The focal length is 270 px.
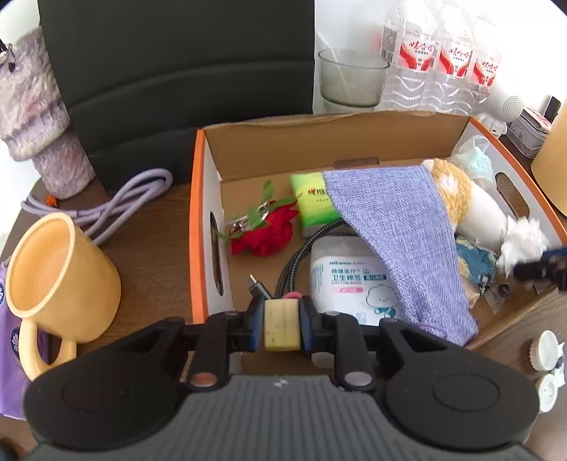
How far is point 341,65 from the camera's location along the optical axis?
235mm

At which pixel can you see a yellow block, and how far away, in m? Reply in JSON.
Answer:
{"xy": [282, 325], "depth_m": 0.119}

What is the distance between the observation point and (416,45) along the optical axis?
8.63 inches

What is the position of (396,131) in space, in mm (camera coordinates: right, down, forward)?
(124, -115, 252)

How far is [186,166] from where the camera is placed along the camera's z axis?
10.71 inches

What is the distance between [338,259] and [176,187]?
0.21 metres

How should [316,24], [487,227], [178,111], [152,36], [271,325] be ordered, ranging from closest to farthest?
[271,325] < [152,36] < [487,227] < [178,111] < [316,24]

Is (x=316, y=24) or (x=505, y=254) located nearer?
(x=505, y=254)

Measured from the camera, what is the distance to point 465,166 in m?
0.22

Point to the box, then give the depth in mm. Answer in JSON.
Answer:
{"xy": [198, 220], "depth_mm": 162}

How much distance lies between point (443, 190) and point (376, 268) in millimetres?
103

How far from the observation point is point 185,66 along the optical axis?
18.6 centimetres

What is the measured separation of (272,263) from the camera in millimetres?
217

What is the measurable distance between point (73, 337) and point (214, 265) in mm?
148

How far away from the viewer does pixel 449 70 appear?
240mm

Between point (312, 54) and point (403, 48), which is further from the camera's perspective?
point (403, 48)

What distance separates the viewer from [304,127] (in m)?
0.24

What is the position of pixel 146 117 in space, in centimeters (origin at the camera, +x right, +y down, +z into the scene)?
(-13.6, -11.9, 22.1)

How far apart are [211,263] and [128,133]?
0.18 m
